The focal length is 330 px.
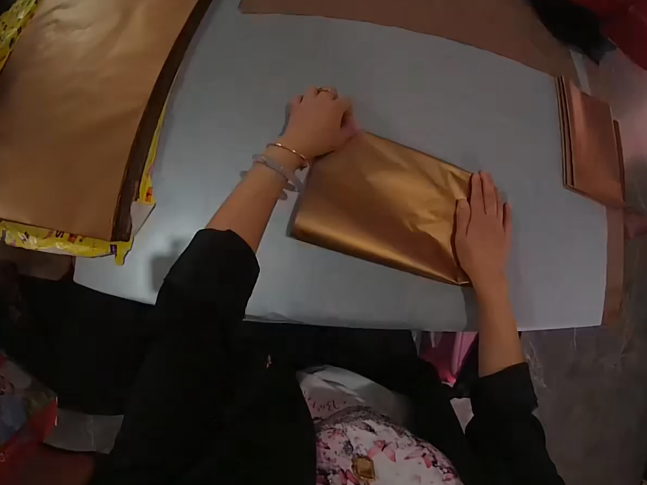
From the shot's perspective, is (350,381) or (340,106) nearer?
(340,106)

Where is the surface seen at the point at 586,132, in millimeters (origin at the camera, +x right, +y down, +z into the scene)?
(499, -221, 466)

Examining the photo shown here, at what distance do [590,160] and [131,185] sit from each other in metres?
0.76

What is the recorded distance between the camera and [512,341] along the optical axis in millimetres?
390

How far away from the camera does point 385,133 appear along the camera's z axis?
17.37 inches

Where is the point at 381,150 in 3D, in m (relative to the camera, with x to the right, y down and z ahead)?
(0.077, -0.126, 0.437)

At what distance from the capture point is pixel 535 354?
3.135 ft

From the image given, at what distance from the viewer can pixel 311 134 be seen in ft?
1.25

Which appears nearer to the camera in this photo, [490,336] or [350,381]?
[490,336]

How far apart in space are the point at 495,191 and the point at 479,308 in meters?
0.17

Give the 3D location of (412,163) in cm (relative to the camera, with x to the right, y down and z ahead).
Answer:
(12.2, -11.2, 44.3)

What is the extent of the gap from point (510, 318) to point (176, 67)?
60.5 centimetres

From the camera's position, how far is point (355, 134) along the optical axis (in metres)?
0.43

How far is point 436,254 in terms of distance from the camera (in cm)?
43.1

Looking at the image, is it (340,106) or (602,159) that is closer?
(340,106)

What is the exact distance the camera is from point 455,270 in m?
0.43

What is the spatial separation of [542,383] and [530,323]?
2.425 ft

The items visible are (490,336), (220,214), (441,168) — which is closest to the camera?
(220,214)

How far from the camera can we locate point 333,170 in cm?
42.0

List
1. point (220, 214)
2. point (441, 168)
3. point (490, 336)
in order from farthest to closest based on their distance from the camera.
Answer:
point (441, 168) > point (490, 336) > point (220, 214)

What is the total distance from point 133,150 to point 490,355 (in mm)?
563

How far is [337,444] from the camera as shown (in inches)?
9.72

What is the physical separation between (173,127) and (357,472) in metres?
0.47
